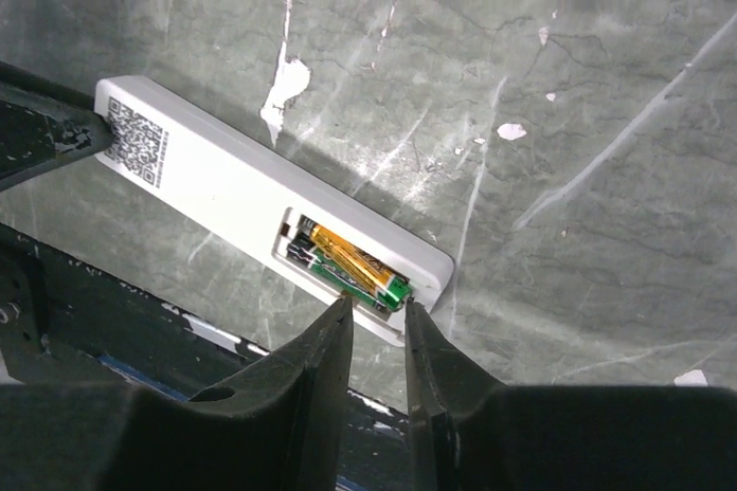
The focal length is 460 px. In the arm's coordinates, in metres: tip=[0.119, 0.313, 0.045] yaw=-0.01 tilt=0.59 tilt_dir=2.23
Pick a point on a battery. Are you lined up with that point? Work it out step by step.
Battery: pixel (372, 274)
Going straight down, the gripper lands at: (395, 288)
Error right in the picture ≈ -0.008 m
Error up in the picture ≈ 0.004 m
Picture right, in the arm's axes = (cos(yaw), sin(yaw)) = (cos(-0.01), sin(-0.01)) = (1.000, -0.010)
Picture up, in the arm's axes = (-sin(yaw), cos(yaw)) = (0.010, 1.000)
Move = error right × picture right + error up × picture up = -0.008 × (1.000, -0.010) + 0.004 × (0.010, 1.000) = (-0.008, 0.004) m
Goal = tip + move = (0.119, 0.313) + (-0.008, 0.004) = (0.111, 0.317) m
Distance to move = √((-0.008)² + 0.004²) = 0.009 m
Lined up (within 0.02 m)? 0.009 < 0.02, so yes
